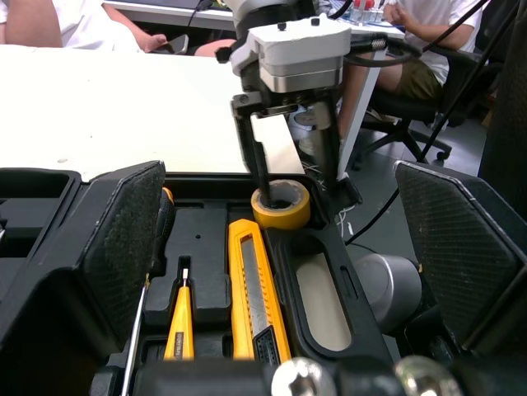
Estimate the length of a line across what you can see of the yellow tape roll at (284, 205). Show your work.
Actual size ≈ 4.6 cm
Opposite edges: (251, 205), (309, 205)
Apparent size = 309 - 251 = 58 px
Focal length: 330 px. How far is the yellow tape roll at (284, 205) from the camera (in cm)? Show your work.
Distance from the camera = focal length * actual size / apparent size = 330 * 4.6 / 58 = 26.2 cm
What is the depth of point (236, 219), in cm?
26.4
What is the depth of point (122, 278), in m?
0.067
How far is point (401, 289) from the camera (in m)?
0.355
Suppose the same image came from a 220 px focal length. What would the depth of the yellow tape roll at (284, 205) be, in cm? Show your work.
Distance from the camera = focal length * actual size / apparent size = 220 * 4.6 / 58 = 17.4 cm
